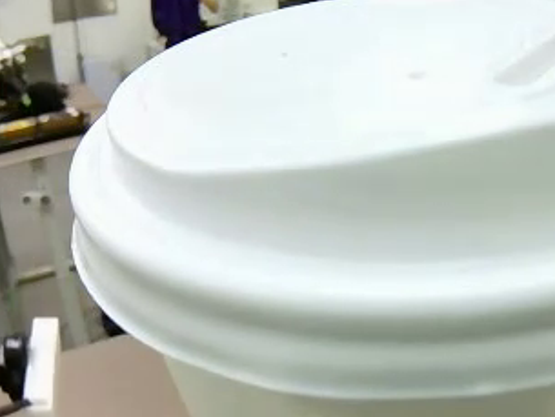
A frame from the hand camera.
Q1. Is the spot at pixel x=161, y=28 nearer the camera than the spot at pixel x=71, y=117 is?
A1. No.

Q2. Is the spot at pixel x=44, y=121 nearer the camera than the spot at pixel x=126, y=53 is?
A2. Yes.

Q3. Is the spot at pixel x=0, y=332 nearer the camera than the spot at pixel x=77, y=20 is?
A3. Yes.

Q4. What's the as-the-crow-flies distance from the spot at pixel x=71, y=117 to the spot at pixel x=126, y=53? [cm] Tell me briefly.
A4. approx 432 centimetres

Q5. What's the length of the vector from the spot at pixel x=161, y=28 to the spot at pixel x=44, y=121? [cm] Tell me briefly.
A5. My estimate is 223 centimetres.

